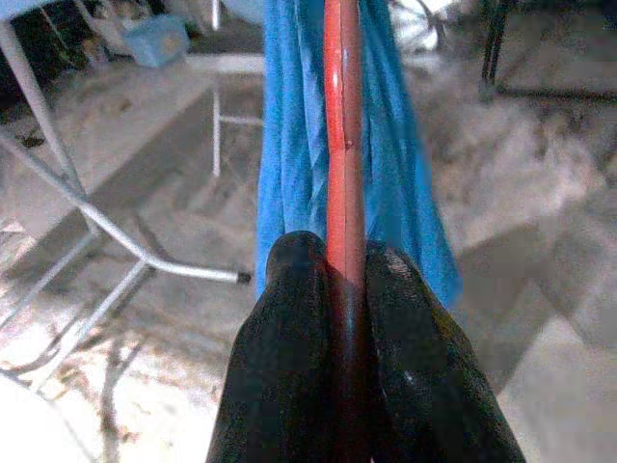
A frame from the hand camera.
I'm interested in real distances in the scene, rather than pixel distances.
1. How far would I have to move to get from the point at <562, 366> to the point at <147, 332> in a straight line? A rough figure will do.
89 cm
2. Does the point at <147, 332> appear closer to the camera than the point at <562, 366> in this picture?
no
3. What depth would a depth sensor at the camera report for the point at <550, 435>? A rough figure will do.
65 cm
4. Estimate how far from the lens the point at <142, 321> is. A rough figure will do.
94 cm
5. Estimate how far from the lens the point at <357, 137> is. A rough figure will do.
10 cm
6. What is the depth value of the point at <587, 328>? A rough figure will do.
78 cm
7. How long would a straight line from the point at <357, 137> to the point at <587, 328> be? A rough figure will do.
90 cm
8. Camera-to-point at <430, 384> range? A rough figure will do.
5 cm
